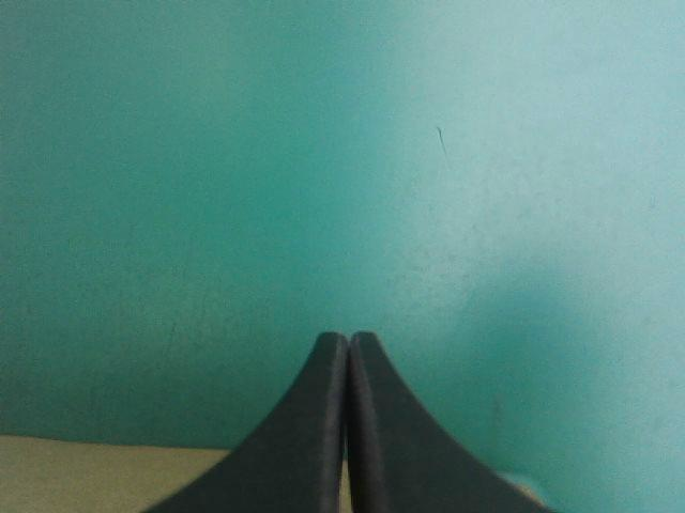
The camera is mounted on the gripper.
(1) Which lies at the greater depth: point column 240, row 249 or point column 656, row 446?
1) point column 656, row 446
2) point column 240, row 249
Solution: 2
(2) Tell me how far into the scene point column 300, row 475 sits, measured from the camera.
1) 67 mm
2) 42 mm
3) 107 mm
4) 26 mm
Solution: 1
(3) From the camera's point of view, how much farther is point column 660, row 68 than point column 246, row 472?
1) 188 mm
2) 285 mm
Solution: 1
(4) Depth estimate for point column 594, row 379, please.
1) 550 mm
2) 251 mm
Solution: 2
